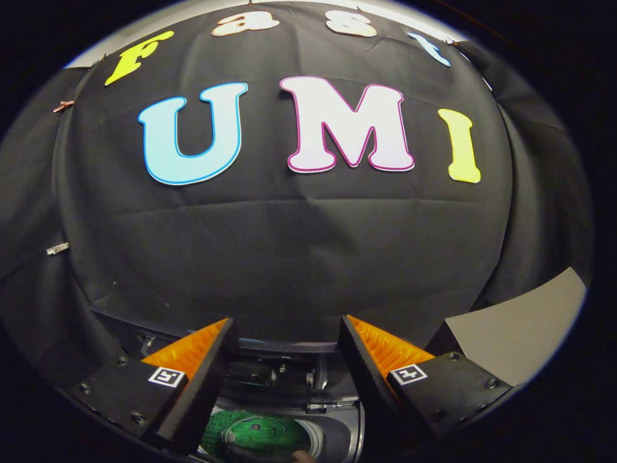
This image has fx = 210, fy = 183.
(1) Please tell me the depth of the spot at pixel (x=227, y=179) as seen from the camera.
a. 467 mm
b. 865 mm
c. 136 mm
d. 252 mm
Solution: a
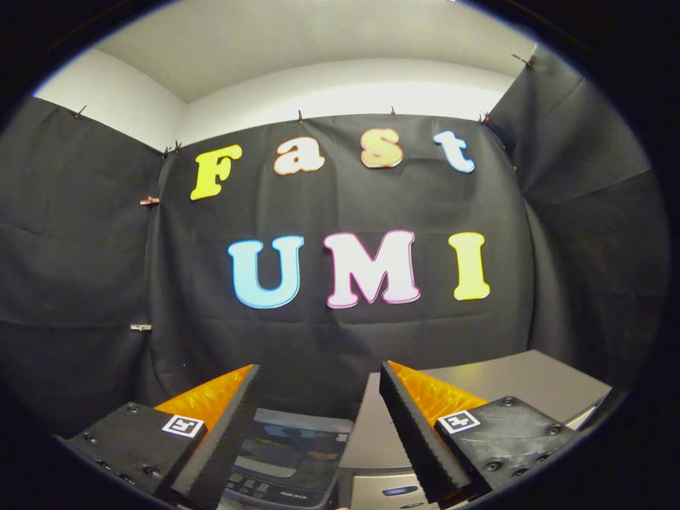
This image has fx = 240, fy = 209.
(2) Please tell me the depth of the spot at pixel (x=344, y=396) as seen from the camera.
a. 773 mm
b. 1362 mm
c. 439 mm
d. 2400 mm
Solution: a
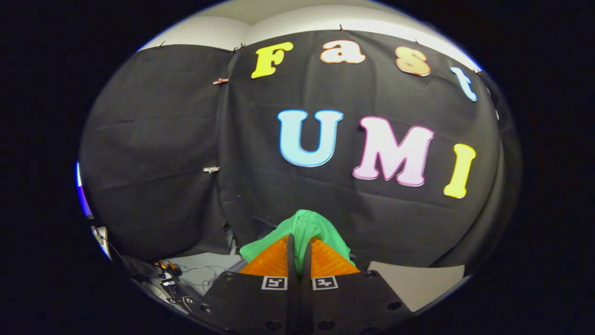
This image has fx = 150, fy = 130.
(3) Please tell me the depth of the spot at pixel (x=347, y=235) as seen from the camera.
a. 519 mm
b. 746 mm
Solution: b
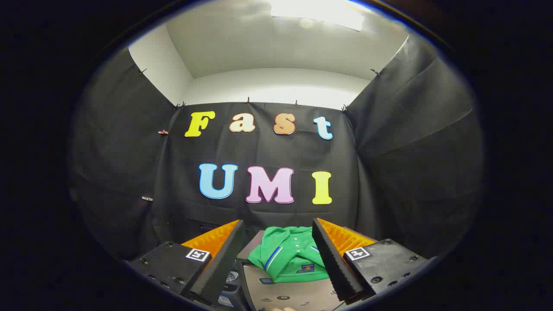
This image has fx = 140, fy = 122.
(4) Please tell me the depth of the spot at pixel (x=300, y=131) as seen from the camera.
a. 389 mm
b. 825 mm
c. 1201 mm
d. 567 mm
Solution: c
